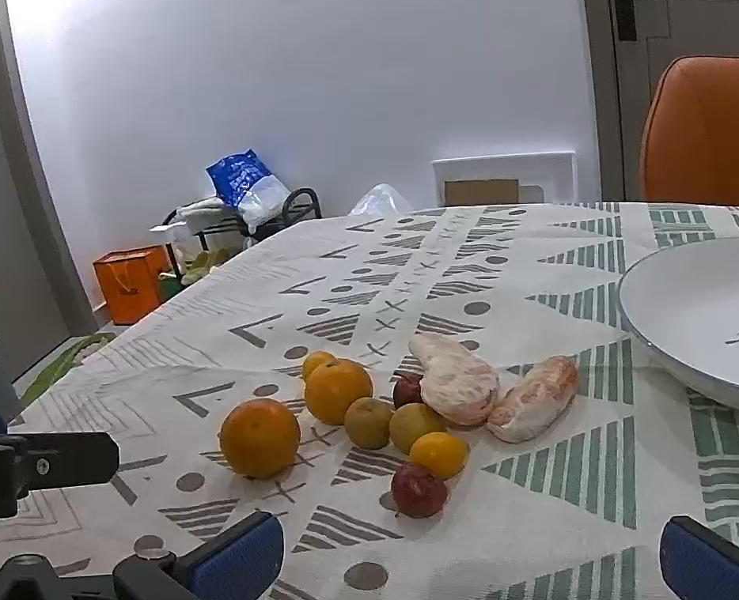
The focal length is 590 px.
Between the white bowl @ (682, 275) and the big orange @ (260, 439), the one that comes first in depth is the big orange.
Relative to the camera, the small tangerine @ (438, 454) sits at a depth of 26.5 centimeters.
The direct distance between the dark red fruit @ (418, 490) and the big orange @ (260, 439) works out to 9.1 centimeters.
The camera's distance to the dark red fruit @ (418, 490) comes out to 24.6 centimeters.
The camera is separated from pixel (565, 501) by 23.7 centimeters.
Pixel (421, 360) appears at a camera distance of 33.9 centimeters.
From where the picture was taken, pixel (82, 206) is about 266.6 centimeters away.
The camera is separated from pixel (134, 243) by 263.6 centimeters.
